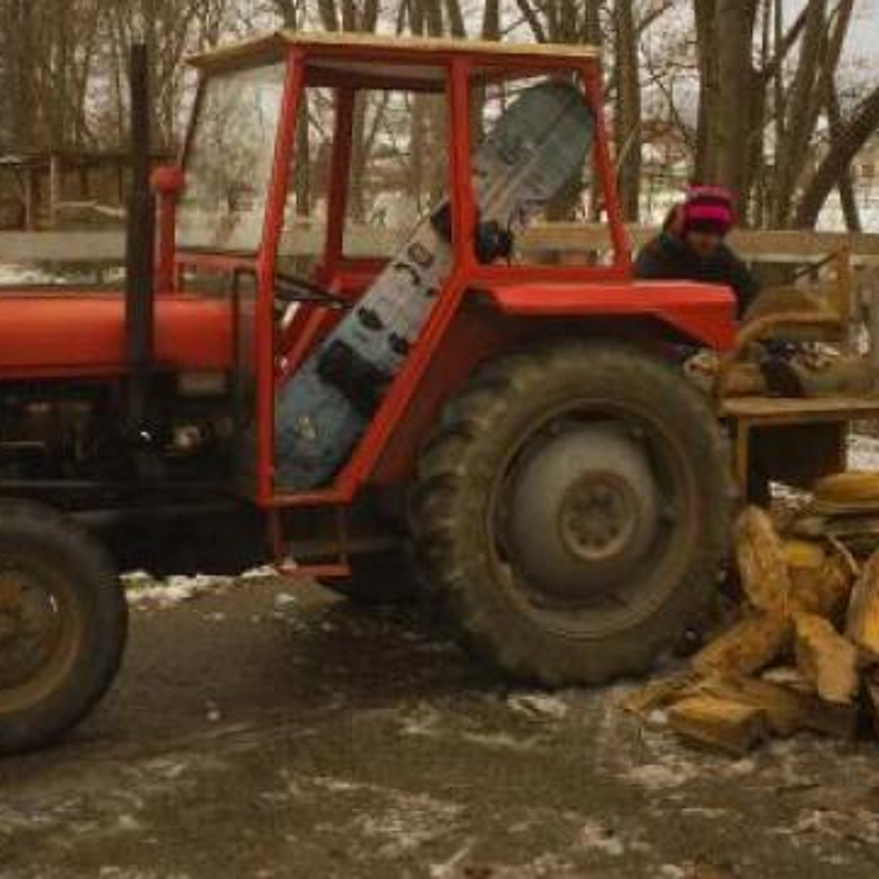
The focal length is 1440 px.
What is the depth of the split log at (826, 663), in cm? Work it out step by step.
Opposite edges: (826, 619), (826, 702)
True size ≈ 24.8 cm
Size in pixels = 702 − 619 = 83 px
Depth = focal length × true size / size in pixels = 1440 × 24.8 / 83 = 430.3 cm
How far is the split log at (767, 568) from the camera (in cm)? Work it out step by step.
Opposite edges: (751, 505), (774, 616)
True size ≈ 37.3 cm
Size in pixels = √((774 − 751)² + (616 − 505)²) = 113 px
Depth = focal length × true size / size in pixels = 1440 × 37.3 / 113 = 475.3 cm
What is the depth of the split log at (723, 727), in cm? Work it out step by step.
Opposite edges: (667, 708), (766, 736)
True size ≈ 29.7 cm
Size in pixels = √((766 − 667)² + (736 − 708)²) = 103 px
Depth = focal length × true size / size in pixels = 1440 × 29.7 / 103 = 415.2 cm
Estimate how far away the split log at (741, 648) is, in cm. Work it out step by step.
Opposite edges: (703, 676), (785, 618)
True size ≈ 31.4 cm
Size in pixels = √((785 − 703)² + (676 − 618)²) = 100 px
Depth = focal length × true size / size in pixels = 1440 × 31.4 / 100 = 452.2 cm
